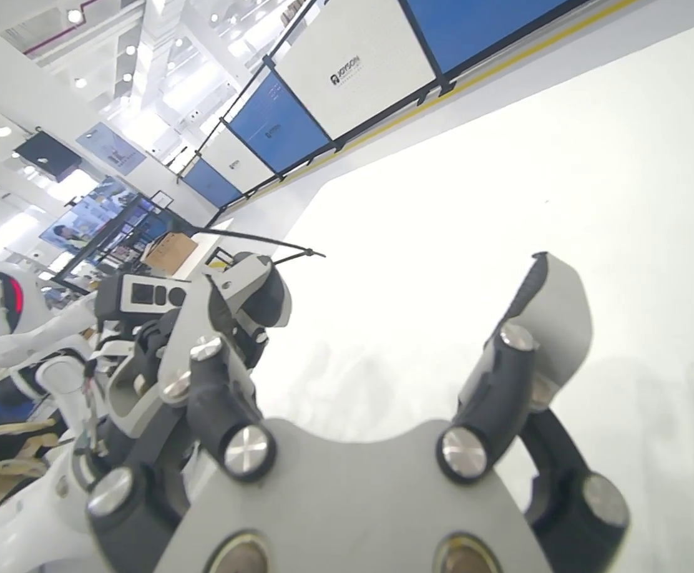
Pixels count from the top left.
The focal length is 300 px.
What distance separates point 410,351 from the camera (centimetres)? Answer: 27 centimetres
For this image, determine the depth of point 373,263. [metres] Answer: 0.39 metres
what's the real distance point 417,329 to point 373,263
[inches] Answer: 5 inches
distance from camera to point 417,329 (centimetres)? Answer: 28 centimetres
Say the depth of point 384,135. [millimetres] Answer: 2184 millimetres
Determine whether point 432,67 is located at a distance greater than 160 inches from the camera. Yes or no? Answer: No
